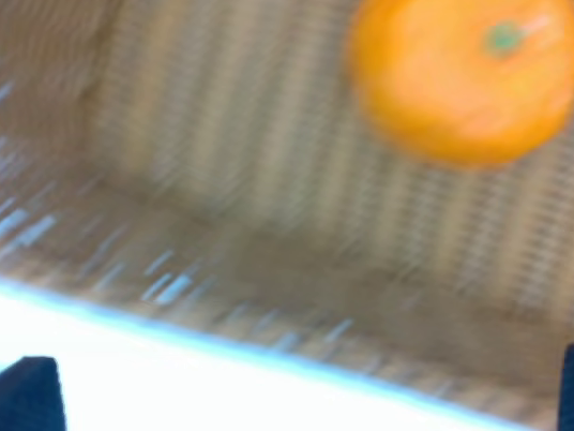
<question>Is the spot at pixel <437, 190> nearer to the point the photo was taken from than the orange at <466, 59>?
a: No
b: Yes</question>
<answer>a</answer>
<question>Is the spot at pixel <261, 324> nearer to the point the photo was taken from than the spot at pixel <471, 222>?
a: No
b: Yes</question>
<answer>b</answer>
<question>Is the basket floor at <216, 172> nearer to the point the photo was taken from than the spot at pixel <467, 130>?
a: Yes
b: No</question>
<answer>b</answer>
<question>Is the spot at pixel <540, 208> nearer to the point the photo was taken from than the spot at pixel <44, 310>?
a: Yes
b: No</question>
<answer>b</answer>
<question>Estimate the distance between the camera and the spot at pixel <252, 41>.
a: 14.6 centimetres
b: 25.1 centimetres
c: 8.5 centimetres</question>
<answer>b</answer>
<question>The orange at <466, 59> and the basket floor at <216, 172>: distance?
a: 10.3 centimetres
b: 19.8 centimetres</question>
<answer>a</answer>
